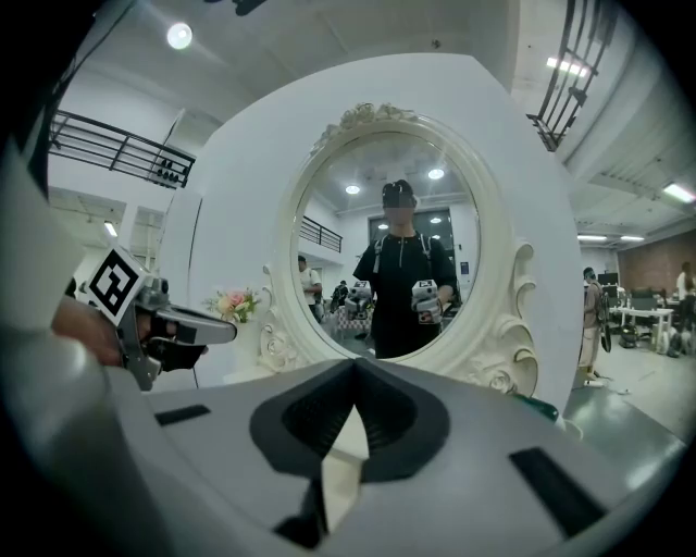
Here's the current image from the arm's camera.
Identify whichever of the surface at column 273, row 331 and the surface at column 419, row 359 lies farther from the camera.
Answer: the surface at column 273, row 331
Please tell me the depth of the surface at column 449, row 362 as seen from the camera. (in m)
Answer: approx. 0.231 meters
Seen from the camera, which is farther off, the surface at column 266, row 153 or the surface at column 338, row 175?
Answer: the surface at column 266, row 153
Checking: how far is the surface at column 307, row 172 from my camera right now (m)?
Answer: approx. 0.427 meters
